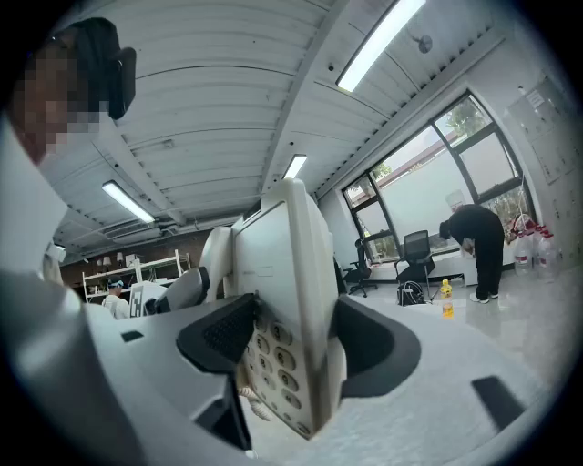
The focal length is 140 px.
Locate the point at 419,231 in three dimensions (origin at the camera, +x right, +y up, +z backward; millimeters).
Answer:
(2067, -8, -1760)

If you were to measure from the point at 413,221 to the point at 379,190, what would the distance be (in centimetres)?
98.2

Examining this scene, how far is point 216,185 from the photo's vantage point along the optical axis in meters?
2.392

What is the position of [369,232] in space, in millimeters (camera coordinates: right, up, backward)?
(2003, -36, -3271)

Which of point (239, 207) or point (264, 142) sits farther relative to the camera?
point (239, 207)

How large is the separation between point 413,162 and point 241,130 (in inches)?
114.57

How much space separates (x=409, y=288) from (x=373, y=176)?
2438mm

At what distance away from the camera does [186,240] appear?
3.098m

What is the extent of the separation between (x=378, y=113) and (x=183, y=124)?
8.970 feet

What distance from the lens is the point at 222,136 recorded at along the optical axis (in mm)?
1480

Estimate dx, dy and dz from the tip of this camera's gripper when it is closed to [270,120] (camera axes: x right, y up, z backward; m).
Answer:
(-0.262, 1.468, -1.377)

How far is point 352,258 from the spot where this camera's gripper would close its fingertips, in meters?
3.822

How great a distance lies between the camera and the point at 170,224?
8.915 feet

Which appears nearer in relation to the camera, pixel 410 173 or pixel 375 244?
pixel 410 173

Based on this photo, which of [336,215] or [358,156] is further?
[336,215]

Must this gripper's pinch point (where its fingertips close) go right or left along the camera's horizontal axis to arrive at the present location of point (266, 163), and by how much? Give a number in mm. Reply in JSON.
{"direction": "left", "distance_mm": 412}

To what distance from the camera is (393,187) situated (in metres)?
2.419

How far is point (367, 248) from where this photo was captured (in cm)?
337.1

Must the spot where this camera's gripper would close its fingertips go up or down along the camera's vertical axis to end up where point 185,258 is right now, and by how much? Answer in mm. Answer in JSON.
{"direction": "down", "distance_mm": 616}

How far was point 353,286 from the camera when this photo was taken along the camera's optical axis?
3.291 metres

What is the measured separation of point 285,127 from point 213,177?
4.925ft

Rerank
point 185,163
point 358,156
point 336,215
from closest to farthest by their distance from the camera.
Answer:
point 185,163 < point 358,156 < point 336,215

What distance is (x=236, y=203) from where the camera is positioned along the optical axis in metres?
3.325

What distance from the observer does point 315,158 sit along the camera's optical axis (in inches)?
100.01

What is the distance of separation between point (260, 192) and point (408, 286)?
124.98 inches

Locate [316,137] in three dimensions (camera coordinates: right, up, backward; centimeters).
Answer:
(41.3, 151.9, -198.4)

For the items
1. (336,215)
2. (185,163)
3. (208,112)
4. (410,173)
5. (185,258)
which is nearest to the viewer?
(208,112)
